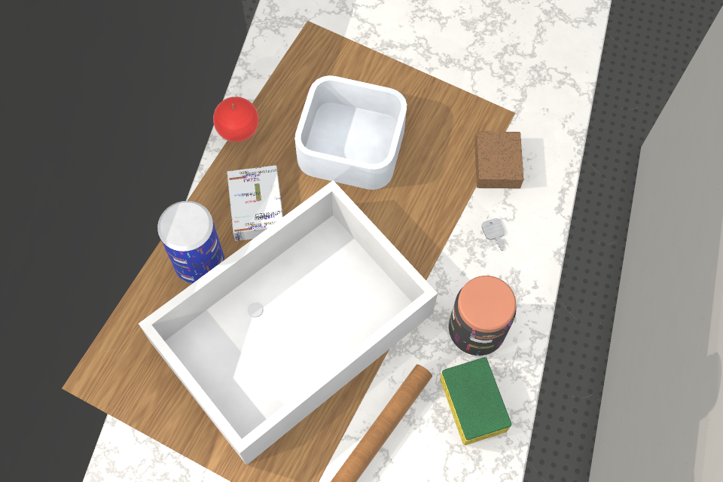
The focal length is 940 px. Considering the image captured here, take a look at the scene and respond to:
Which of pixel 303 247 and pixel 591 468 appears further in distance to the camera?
pixel 591 468

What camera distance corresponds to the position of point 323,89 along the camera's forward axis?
4.260 feet

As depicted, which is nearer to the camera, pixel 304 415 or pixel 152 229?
pixel 304 415

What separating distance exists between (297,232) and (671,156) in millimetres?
1076

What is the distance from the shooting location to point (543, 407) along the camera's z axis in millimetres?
2102

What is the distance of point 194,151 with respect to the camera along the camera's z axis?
84.45 inches

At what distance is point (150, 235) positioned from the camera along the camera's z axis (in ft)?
6.469

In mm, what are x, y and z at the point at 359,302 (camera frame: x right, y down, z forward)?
(-2, 79, 1214)

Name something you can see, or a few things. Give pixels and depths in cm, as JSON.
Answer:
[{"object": "sponge", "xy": [475, 401], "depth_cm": 113.0}, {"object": "box", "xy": [498, 160], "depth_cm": 127.0}]

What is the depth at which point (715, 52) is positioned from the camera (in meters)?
1.814

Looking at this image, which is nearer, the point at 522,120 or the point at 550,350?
the point at 522,120

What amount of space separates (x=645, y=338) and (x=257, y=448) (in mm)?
985

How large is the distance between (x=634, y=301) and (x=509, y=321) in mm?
995

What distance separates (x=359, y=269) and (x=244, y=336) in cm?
17.2

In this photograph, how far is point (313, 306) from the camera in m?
1.211

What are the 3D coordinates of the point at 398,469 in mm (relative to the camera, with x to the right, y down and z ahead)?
(44, 274, 1133)

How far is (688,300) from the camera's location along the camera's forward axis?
158.3 cm

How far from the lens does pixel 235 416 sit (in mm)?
1153
